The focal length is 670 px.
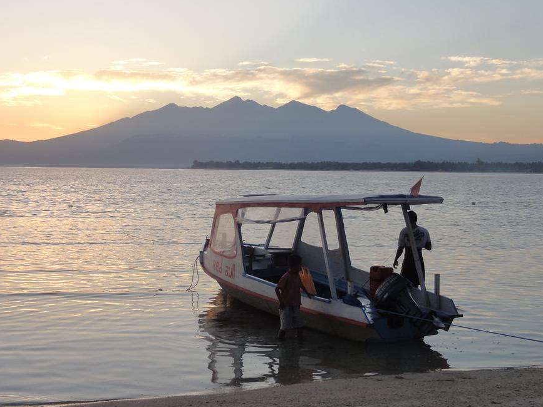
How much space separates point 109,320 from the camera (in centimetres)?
1236

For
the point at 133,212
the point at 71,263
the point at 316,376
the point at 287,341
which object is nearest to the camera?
the point at 316,376

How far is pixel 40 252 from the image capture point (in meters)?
22.6

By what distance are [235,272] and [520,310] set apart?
585 centimetres

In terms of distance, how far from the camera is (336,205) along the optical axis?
10718mm

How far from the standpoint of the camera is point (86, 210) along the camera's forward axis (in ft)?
158

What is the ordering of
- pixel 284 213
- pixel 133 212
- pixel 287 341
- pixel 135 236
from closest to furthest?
1. pixel 287 341
2. pixel 284 213
3. pixel 135 236
4. pixel 133 212

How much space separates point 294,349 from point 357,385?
266 cm

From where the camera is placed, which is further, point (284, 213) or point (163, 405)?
point (284, 213)

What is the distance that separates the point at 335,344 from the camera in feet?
35.9

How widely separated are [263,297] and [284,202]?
1854 millimetres

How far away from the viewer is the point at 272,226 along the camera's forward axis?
585 inches

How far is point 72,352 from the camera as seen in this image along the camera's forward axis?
1002cm

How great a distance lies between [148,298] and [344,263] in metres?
4.66

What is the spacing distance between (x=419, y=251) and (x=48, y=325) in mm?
6749

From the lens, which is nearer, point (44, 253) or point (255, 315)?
point (255, 315)

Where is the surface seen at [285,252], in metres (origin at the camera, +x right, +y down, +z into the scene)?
(0.30, 1.05, 14.36)

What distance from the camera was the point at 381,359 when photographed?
1008 cm

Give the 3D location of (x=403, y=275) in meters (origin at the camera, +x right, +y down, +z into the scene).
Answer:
(2.35, 1.28, 11.89)

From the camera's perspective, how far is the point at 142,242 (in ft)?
87.8

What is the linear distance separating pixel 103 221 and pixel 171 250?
14656 mm

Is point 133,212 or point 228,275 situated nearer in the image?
point 228,275

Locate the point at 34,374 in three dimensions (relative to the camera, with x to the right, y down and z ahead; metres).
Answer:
(-3.19, 2.30, 8.84)
